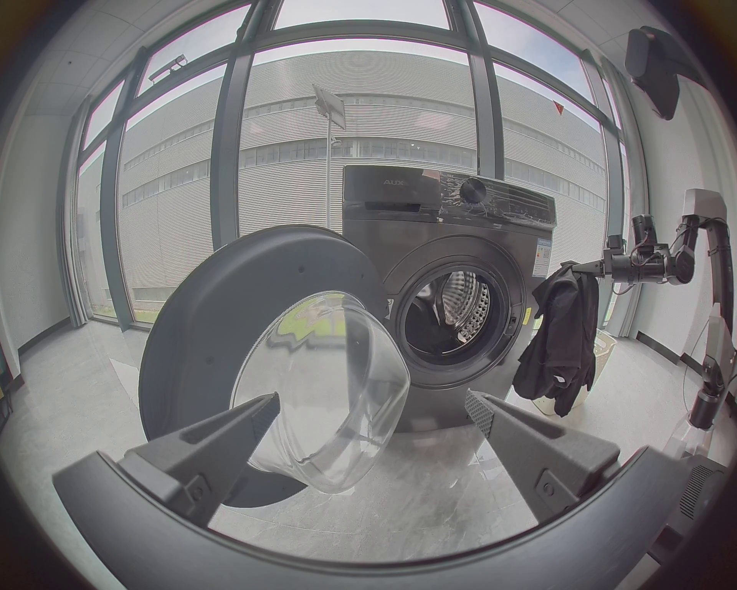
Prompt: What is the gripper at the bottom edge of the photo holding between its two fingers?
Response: It is holding nothing, as its two fingers are spread apart.

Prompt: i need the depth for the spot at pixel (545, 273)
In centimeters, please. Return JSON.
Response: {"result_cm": 46.2}

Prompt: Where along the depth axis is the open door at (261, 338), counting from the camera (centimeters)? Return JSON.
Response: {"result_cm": 18.6}

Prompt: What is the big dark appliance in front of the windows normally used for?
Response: It is normally used for washing clothes.

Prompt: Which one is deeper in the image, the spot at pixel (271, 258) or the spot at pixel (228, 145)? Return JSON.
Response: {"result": "spot at pixel (228, 145)"}

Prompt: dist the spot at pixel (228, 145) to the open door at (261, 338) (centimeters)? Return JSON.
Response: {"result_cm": 126.4}

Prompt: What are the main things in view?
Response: Washing machine with its door open, dark garment, robot arm, basket, gripper fingers, large windows, building outside

